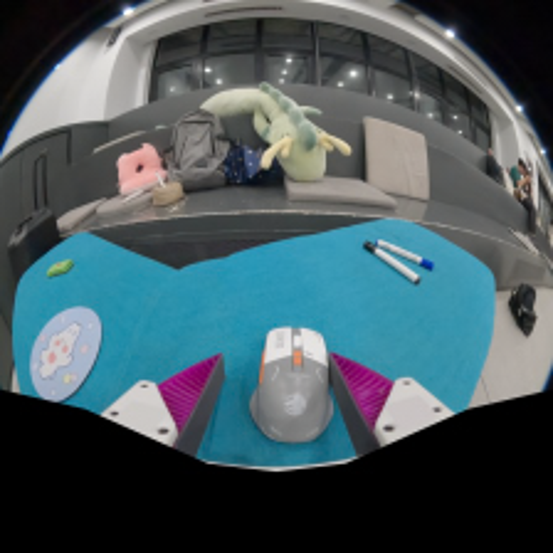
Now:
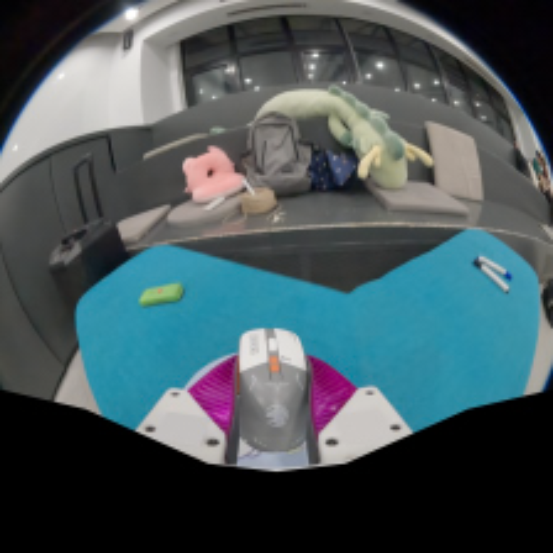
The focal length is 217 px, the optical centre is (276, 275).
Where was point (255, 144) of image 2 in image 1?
[177, 140]
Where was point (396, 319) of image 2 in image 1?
[200, 294]
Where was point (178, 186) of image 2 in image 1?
[113, 180]
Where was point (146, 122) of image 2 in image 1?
[106, 117]
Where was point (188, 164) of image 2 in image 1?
[122, 159]
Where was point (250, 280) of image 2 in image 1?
[114, 257]
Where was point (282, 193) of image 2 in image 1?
[194, 187]
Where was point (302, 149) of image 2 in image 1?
[219, 144]
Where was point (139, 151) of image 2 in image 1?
[91, 146]
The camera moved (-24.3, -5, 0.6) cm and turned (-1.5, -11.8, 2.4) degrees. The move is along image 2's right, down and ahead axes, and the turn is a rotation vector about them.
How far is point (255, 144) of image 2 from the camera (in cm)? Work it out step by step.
Match in image 1: (177, 140)
Lens distortion: too large to triangulate
Depth ≈ 88.9 cm
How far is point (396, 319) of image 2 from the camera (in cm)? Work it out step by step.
Match in image 1: (200, 294)
Lens distortion: too large to triangulate
Depth ≈ 31.3 cm
